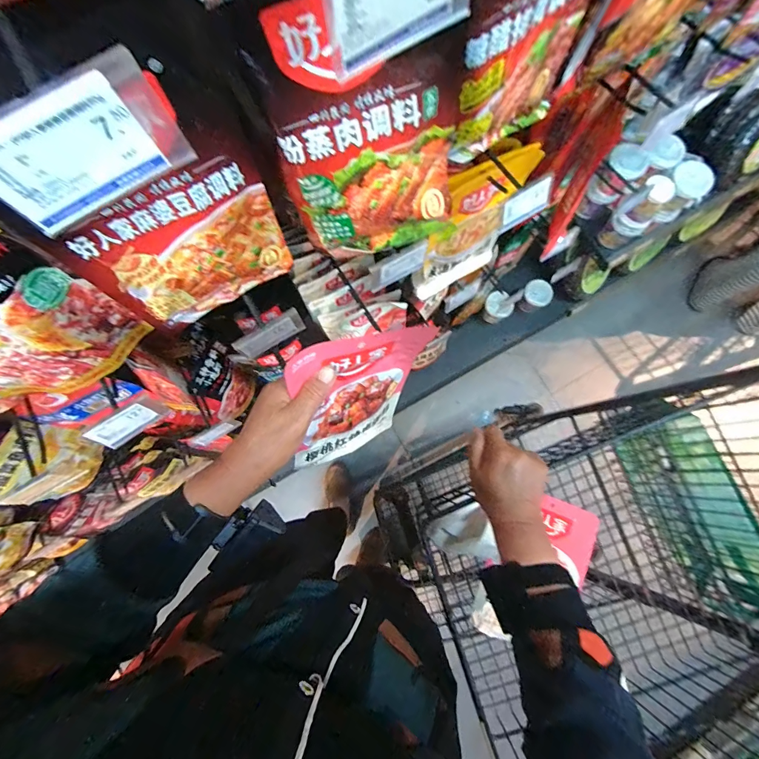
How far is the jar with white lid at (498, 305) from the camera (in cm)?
119.9
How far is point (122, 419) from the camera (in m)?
0.41
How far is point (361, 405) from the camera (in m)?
0.42
